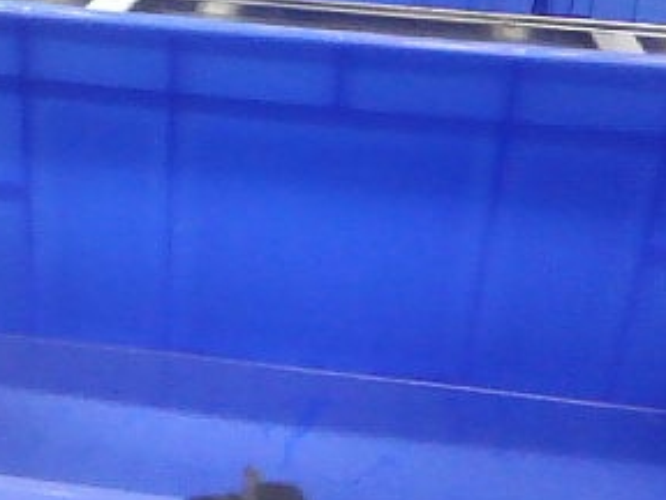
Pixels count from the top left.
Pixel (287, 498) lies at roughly 4.3 inches from the camera.
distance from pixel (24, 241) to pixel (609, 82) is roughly 10.2 inches
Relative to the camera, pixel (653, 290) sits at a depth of 19.8 inches.
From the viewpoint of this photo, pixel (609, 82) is 18.4 inches away.
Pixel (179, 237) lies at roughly 19.8 inches from the camera.
